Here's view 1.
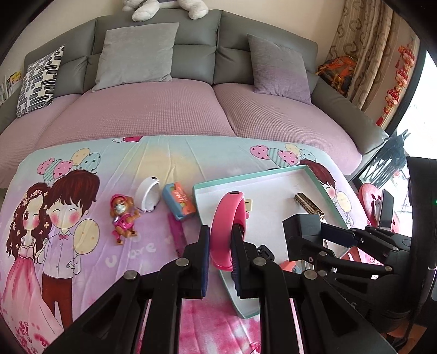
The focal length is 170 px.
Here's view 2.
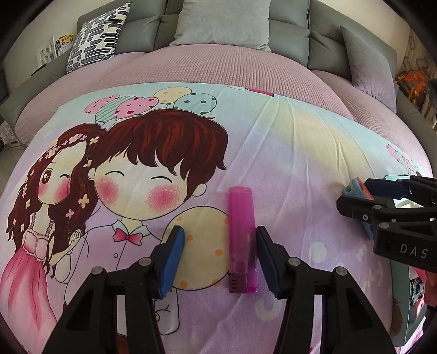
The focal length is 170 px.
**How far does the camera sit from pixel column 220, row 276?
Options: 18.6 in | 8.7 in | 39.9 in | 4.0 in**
4.0 in

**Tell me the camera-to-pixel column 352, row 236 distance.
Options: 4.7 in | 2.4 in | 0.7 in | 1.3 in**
4.7 in

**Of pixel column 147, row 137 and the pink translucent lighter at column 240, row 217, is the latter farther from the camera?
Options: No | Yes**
No

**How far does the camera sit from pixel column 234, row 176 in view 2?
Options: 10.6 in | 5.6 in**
5.6 in

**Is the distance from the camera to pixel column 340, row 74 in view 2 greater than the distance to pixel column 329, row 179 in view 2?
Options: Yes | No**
Yes

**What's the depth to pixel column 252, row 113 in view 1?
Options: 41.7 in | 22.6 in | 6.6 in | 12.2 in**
22.6 in

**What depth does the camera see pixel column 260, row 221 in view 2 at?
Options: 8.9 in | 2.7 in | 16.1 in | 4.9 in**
4.9 in

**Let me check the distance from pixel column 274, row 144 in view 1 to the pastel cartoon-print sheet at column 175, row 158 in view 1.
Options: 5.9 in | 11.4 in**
11.4 in

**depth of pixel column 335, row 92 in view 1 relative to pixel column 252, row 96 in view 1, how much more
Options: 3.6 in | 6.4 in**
6.4 in

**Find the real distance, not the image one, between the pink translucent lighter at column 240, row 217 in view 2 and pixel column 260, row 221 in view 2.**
0.7 in

